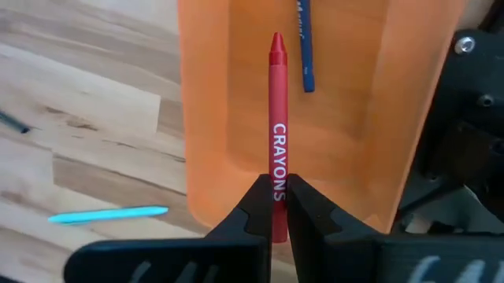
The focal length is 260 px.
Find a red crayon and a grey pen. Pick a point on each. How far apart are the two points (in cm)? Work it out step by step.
Red crayon: at (277, 52), depth: about 9.3 cm
Grey pen: at (8, 119), depth: about 24.2 cm
Difference across the image: about 24.6 cm
Depth difference = 24.2 - 9.3 = 14.9 cm
Straight-line distance = sqrt(difference across the image^2 + depth difference^2) = sqrt(24.6^2 + 14.9^2) = 28.8 cm
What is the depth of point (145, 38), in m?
0.195
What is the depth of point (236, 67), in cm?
19.3
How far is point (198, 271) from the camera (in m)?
0.036
